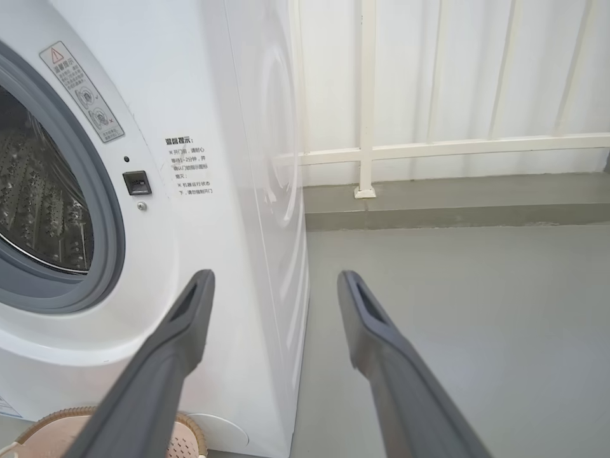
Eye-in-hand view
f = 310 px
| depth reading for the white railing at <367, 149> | 117.1 cm |
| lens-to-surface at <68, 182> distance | 68.0 cm |
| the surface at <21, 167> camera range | 58.9 cm |
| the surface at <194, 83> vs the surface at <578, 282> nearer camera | the surface at <194, 83> |
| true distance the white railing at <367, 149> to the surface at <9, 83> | 105.2 cm |
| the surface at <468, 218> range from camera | 112.7 cm |
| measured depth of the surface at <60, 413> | 40.6 cm |
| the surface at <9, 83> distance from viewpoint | 24.0 cm |
